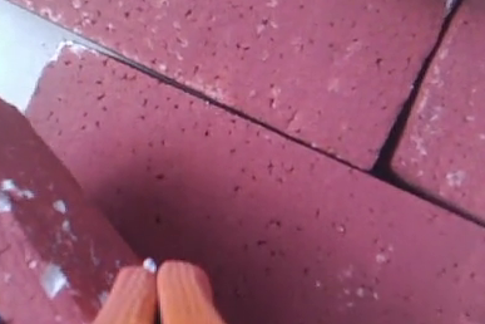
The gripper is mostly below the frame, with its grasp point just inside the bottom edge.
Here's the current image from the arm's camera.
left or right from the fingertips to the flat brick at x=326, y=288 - Right.
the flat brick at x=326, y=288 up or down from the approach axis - Down.
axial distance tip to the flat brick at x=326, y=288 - 0.067 m.
